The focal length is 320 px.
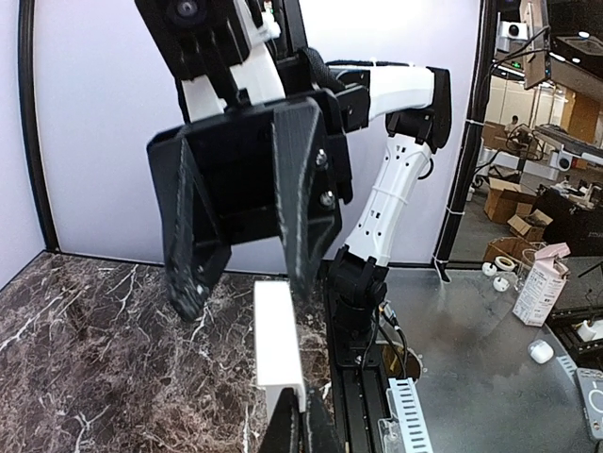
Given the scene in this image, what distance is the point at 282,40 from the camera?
0.646 ft

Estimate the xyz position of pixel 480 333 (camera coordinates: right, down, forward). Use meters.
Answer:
(0.357, 0.202, 0.527)

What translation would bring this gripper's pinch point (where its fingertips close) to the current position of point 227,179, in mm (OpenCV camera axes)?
(-35, -78, 66)

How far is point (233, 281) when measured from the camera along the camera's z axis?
64.8cm

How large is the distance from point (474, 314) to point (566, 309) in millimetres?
262

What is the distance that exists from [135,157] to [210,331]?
41.5cm

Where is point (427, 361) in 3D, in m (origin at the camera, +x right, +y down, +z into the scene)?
(0.221, 0.221, 0.472)

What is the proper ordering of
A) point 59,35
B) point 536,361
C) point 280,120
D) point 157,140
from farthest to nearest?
point 59,35 → point 536,361 → point 157,140 → point 280,120

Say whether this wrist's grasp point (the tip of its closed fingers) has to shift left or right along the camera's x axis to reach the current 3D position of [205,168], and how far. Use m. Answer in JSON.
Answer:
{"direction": "left", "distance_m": 0.045}

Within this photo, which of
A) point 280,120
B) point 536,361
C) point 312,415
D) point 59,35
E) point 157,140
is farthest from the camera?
point 59,35

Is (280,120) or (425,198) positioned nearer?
(280,120)

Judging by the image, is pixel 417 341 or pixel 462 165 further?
pixel 462 165

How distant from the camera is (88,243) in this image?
0.74 m

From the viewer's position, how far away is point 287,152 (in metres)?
0.12

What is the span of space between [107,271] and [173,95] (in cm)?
40.3

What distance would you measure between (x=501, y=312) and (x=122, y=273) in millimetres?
824

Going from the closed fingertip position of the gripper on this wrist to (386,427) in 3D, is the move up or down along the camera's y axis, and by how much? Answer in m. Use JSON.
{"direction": "down", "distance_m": 0.210}

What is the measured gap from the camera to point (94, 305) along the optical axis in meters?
0.53

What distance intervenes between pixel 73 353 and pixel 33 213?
47.2cm

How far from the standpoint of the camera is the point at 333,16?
51.1cm

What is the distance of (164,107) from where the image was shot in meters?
0.60

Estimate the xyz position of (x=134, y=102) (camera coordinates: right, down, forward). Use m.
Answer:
(-0.340, -0.267, 0.598)

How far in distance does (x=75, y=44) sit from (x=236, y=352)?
2.387 feet

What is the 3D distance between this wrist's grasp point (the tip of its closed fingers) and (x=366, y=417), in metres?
0.37

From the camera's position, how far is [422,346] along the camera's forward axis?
1.651 feet

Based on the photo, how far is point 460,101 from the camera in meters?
0.57

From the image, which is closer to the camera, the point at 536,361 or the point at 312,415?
the point at 312,415
